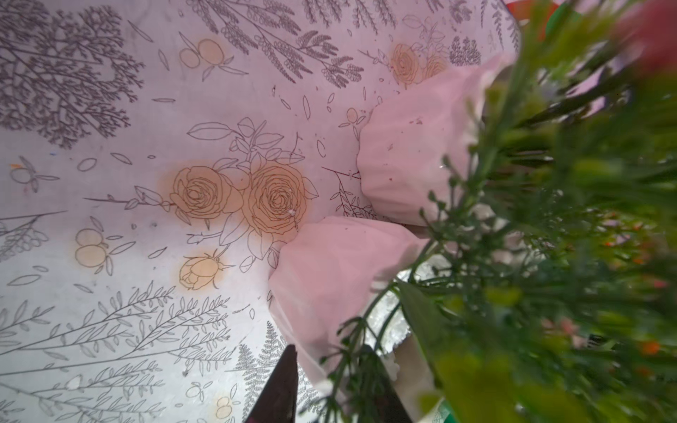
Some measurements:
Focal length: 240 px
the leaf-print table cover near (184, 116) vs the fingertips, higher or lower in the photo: higher
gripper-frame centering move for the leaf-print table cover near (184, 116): 7.3 centimetres left and 7.7 centimetres up
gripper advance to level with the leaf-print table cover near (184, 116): 6.3 centimetres
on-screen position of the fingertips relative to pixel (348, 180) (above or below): below
